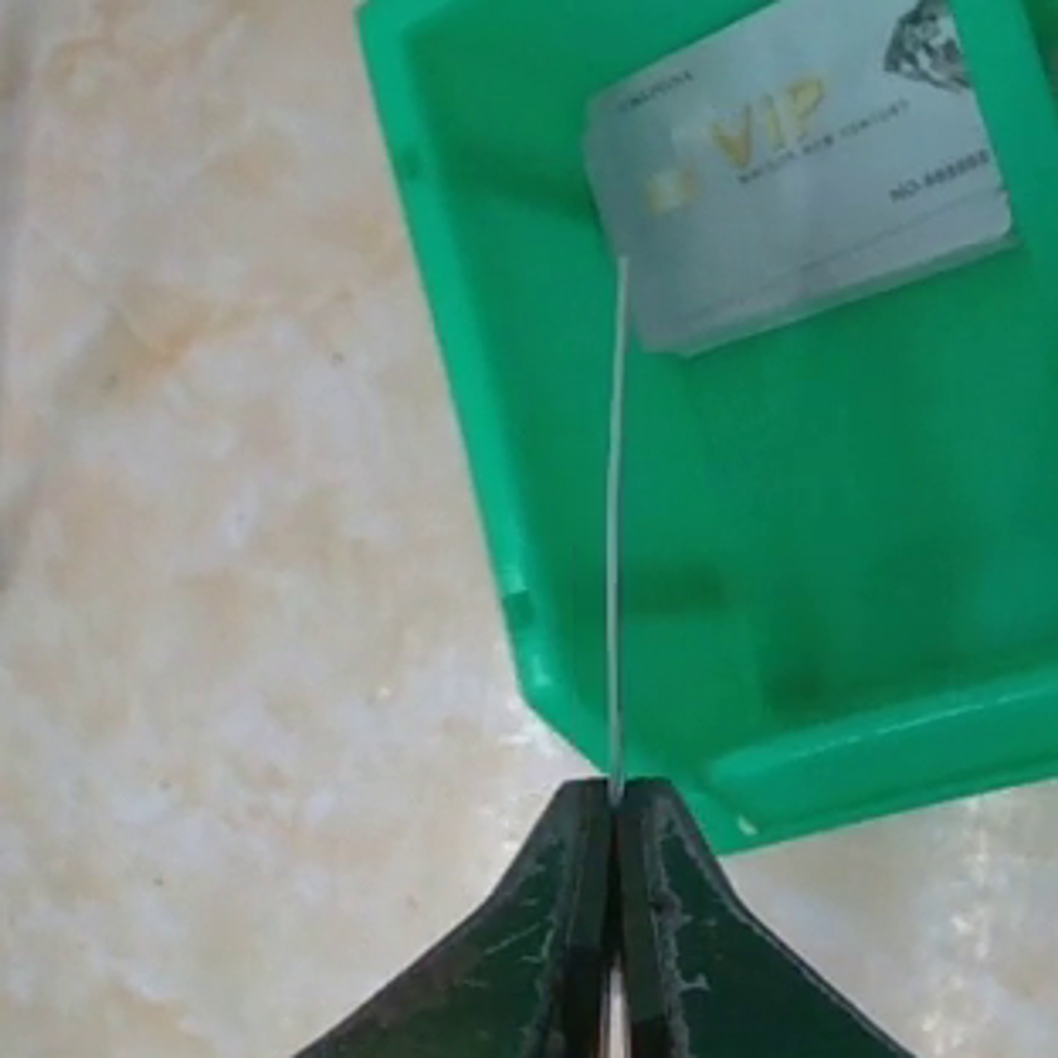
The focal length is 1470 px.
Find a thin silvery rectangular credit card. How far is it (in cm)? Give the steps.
Position in the image: (791, 164)
Opposite edges: (743, 22), (841, 300)
Size in pixels = √((841 − 743)² + (300 − 22)²) = 295 px
Actual size ≈ 6.2 cm
Distance = focal length × actual size ÷ size in pixels = 1470 × 6.2 ÷ 295 = 30.9 cm
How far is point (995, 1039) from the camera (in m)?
0.31
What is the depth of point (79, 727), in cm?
44.5
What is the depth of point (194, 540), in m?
0.42
